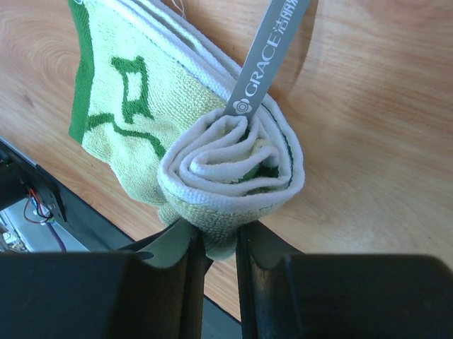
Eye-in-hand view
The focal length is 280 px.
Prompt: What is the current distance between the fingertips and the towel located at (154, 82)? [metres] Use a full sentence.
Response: The straight-line distance between the gripper tips and the towel is 0.074 m.

